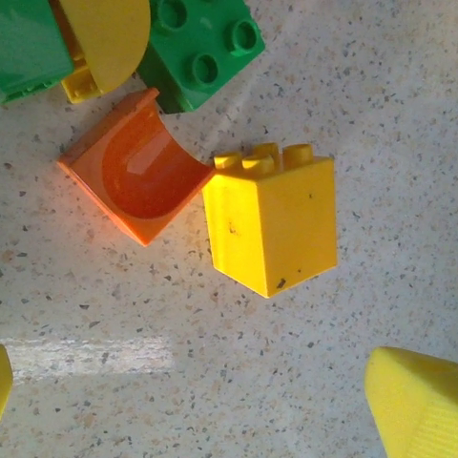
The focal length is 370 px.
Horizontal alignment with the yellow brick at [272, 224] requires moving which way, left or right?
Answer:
right
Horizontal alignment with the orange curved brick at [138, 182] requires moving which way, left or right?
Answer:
left
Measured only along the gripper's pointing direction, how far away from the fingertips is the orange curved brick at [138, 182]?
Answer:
3.5 cm
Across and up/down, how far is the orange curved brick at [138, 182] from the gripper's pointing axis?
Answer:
1.4 cm to the left / 3.5 cm up
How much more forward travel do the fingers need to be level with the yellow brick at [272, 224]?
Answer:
3.2 cm
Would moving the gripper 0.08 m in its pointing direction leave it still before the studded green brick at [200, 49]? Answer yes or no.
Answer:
no
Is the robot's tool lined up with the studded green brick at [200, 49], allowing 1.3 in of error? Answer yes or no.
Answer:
no
